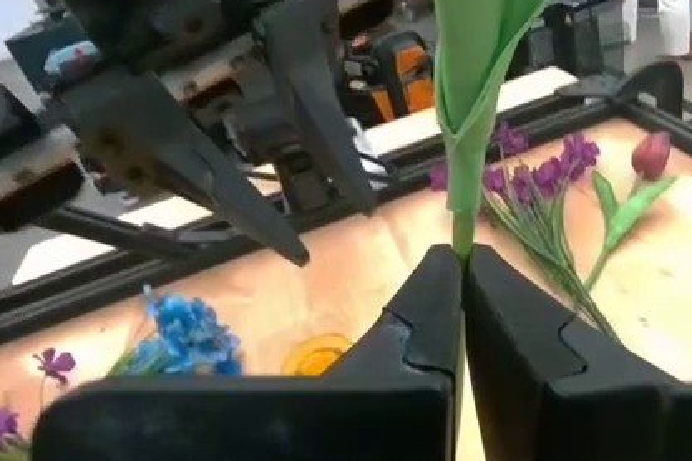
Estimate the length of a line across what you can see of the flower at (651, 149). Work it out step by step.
Real size ≈ 4.6 cm
Edge pixels: (644, 178), (656, 133)
Size in the image = √((656 - 644)² + (178 - 133)²) = 47 px
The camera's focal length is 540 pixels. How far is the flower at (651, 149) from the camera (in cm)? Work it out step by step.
Distance = focal length × real size / size in the image = 540 × 4.6 / 47 = 52.9 cm
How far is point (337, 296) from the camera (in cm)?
47.4
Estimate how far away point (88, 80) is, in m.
0.170
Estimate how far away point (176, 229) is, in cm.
54.7
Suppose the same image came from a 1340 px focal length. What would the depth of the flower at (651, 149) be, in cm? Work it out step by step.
Distance = focal length × real size / size in the image = 1340 × 4.6 / 47 = 131.1 cm
